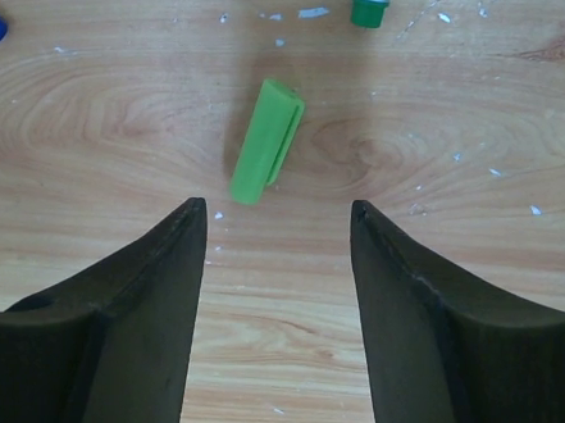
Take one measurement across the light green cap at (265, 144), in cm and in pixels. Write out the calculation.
Real span: about 1.5 cm
Edge pixels: (246, 138), (287, 152)
Span in the image = sqrt((287 - 246)^2 + (152 - 138)^2) = 43 px
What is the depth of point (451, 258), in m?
0.18
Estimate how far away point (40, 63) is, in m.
0.16
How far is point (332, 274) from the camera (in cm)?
18.6
